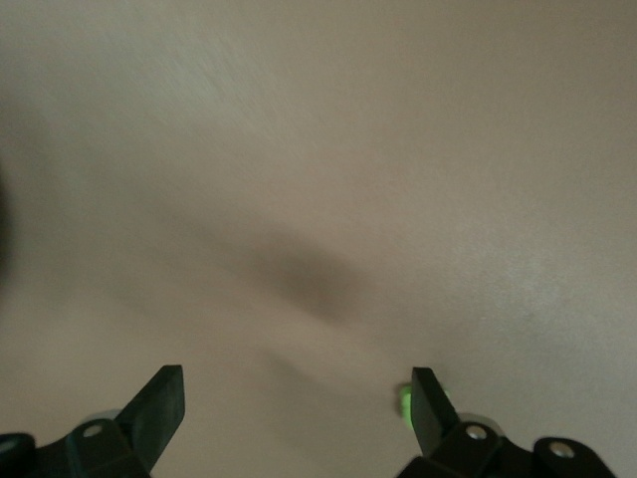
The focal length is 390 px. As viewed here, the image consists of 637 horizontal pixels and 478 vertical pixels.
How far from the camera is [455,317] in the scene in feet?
0.68

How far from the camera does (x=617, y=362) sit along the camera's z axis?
21.0 centimetres

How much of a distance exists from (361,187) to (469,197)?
56 millimetres

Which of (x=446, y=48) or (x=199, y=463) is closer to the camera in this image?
(x=446, y=48)

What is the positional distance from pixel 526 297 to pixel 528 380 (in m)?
0.05

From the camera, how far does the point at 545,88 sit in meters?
0.19

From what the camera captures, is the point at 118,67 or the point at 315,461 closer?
the point at 118,67

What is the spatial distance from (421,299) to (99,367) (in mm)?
184

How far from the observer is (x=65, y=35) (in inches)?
7.53

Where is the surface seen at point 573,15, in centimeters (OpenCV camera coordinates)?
(12.2, -11.0, 18.6)

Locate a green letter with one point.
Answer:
(404, 400)

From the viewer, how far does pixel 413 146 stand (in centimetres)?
19.6

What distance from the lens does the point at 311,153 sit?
19.7 cm

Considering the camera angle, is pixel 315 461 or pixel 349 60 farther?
pixel 315 461

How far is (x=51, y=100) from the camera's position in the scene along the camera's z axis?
0.20 metres

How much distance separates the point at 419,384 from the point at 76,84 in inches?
8.46

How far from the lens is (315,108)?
194 millimetres

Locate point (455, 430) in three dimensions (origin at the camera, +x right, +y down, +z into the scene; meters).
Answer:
(0.037, 0.052, 0.106)
